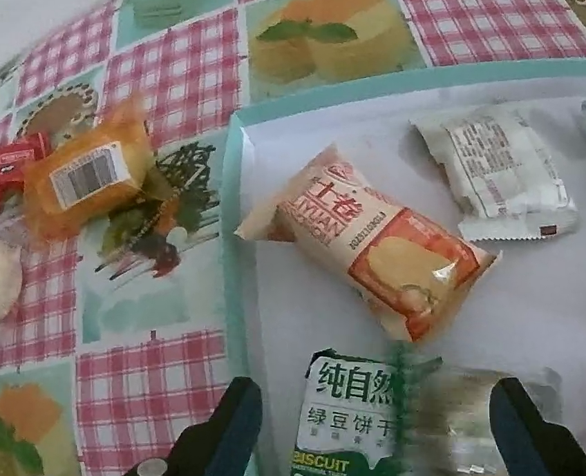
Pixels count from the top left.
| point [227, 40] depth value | 30 cm |
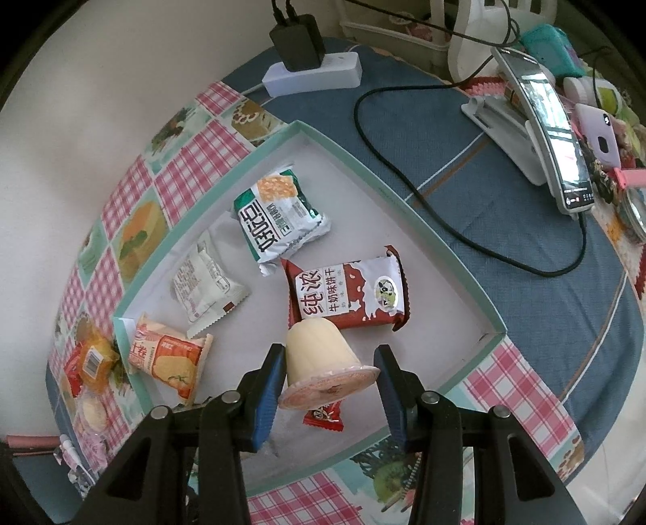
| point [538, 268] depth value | 14 cm |
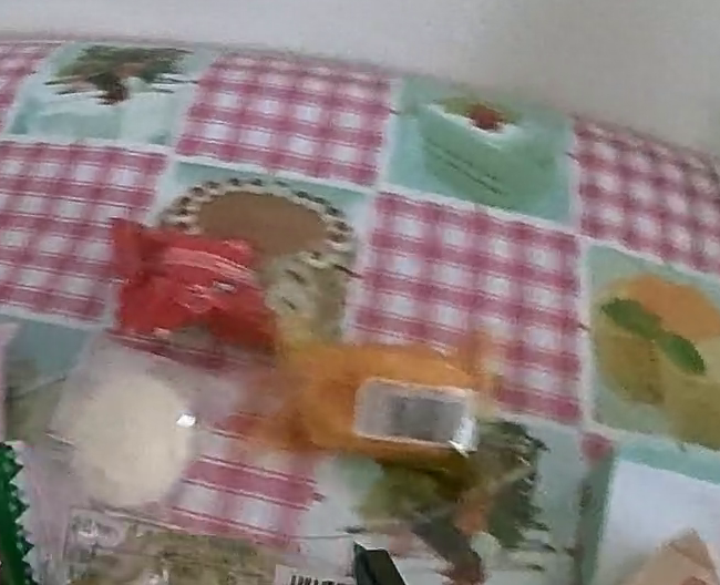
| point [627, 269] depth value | 39 cm |
